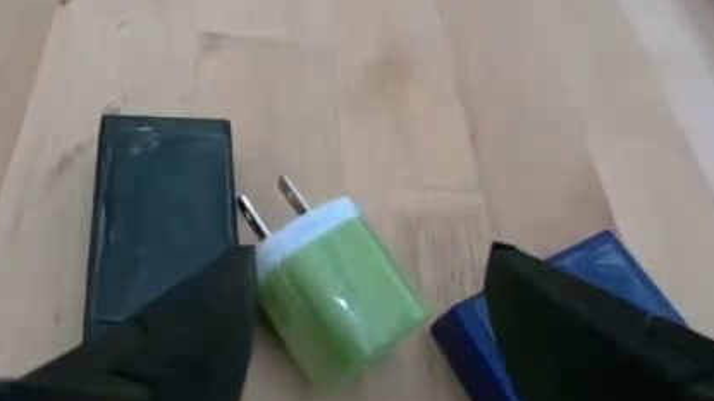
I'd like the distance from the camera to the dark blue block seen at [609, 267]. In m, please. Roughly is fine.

0.16m

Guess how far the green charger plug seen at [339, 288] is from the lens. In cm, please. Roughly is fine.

13cm

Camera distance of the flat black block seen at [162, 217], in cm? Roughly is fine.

13cm

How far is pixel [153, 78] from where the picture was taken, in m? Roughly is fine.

0.17m

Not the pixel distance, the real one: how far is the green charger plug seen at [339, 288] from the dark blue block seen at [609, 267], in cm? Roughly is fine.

8cm

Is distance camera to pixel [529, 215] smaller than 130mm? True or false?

False

